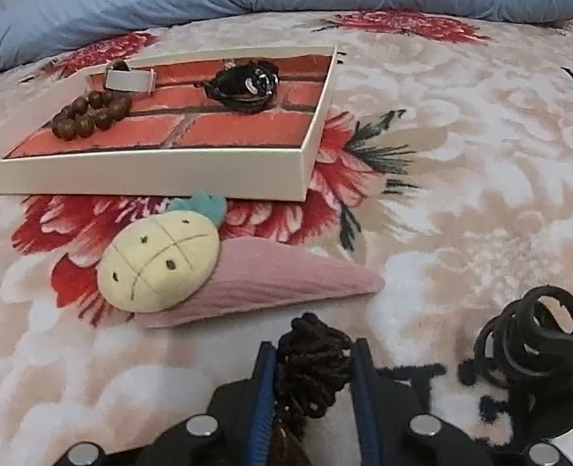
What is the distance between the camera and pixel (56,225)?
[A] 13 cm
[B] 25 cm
[B] 25 cm

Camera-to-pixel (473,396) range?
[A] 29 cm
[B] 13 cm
[B] 13 cm

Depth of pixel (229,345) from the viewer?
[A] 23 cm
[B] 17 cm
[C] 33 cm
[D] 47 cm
[B] 17 cm

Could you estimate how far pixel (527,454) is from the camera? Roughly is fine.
6 cm

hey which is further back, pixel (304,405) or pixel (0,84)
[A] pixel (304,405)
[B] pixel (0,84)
[B] pixel (0,84)

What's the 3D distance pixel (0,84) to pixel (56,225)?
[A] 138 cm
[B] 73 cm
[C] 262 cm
[B] 73 cm

